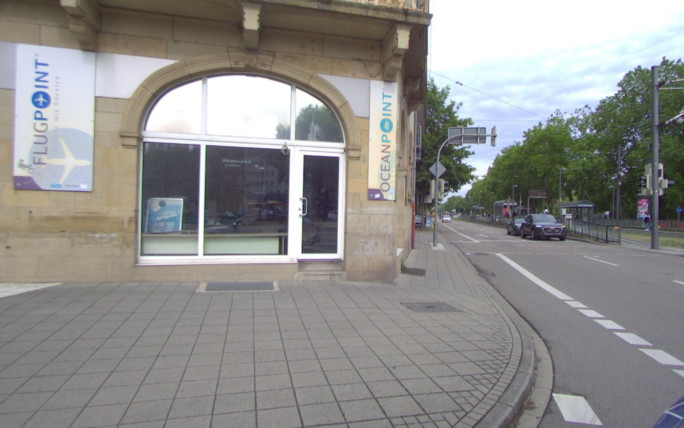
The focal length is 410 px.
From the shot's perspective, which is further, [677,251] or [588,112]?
[588,112]

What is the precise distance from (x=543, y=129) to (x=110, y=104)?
73686 millimetres

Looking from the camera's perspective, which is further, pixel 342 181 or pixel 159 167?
pixel 159 167

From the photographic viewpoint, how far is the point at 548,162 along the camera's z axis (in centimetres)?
6971

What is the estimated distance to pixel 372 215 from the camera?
7.83 meters

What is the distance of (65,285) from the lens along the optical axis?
6546mm

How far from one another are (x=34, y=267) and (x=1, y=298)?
101 centimetres

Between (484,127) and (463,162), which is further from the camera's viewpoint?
(463,162)

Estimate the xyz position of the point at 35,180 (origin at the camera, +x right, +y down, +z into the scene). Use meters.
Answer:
(-4.87, -0.51, 6.59)

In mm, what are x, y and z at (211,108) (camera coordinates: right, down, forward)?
(-2344, -1827, 7401)

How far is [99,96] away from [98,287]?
2.98 metres

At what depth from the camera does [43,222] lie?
664cm

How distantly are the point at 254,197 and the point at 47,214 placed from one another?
19.8 feet

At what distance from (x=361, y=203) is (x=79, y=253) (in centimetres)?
482

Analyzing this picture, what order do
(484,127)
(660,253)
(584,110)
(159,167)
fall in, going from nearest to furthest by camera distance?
1. (159,167)
2. (660,253)
3. (484,127)
4. (584,110)

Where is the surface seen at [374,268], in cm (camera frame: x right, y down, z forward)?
(63, 101, 786)

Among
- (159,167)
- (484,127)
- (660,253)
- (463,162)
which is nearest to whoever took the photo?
(159,167)

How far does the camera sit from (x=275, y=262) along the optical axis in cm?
744

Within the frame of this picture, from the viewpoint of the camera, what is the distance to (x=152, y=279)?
23.0ft

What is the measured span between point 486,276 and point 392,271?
4024mm

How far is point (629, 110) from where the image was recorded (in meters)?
53.6

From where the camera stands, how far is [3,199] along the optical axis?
6521 mm

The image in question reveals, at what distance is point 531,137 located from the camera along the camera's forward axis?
236 feet
